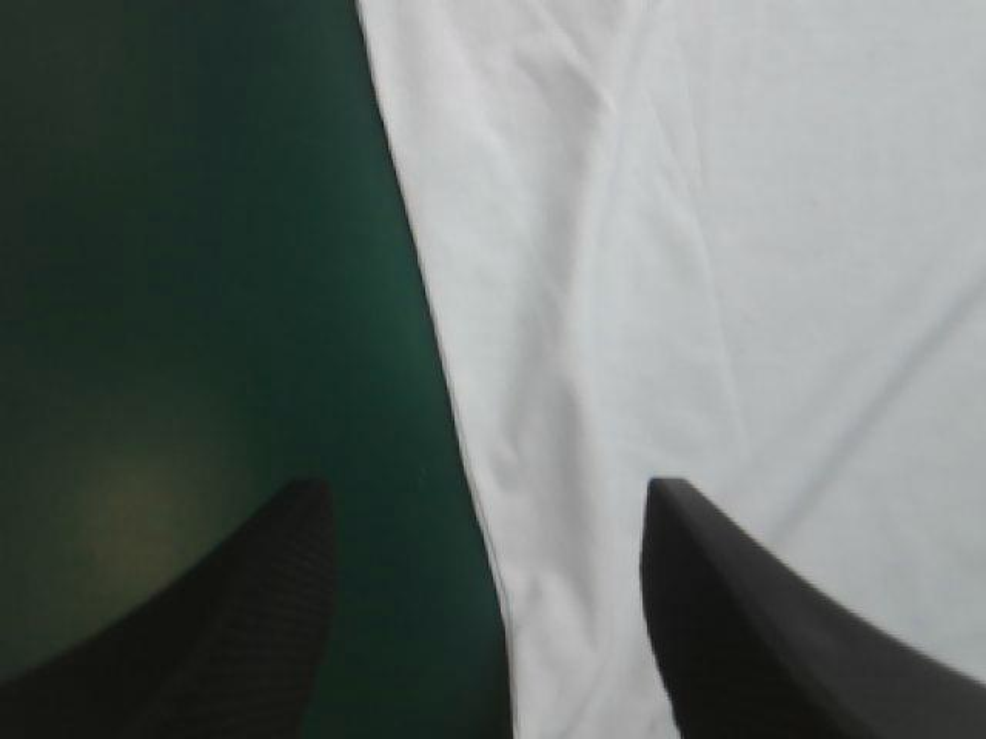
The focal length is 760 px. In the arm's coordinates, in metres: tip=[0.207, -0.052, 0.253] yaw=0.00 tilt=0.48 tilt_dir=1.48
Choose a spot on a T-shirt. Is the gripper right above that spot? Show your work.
T-shirt: pixel (726, 279)
Going straight down, the gripper lands at: (472, 465)
Gap right in the picture ≈ 0.105 m
Gap up in the picture ≈ 0.070 m
Picture right, in the arm's axes = (cos(yaw), sin(yaw)) = (cos(0.00), sin(0.00)) = (1.000, 0.000)
Picture up, in the arm's axes = (-sin(yaw), cos(yaw)) = (0.000, 1.000)
Move = gap right · picture right + gap up · picture up = 0.105 · (1.000, 0.000) + 0.070 · (0.000, 1.000) = (0.105, 0.070) m
New position = tip + move = (0.207, -0.052) + (0.105, 0.070) = (0.312, 0.018) m
Distance to move = √(0.105² + 0.070²) = 0.126 m
Lined up (within 0.02 m)? 0.126 ≥ 0.02, so no
